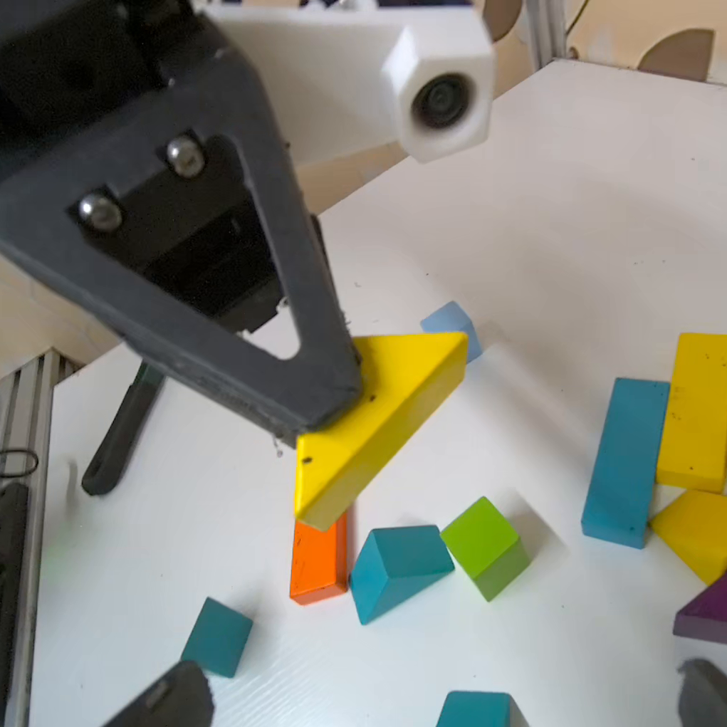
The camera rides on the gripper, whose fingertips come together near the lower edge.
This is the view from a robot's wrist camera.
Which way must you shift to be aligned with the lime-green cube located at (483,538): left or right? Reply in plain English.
Relative to the end effector, the lime-green cube located at (483,538) falls on the right.

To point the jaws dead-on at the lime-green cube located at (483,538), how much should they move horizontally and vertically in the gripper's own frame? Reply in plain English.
To center the lime-green cube located at (483,538) on the tool axis, the gripper moves 0.9 inches right and 2.5 inches down.

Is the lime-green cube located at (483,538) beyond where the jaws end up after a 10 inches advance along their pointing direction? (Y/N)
N

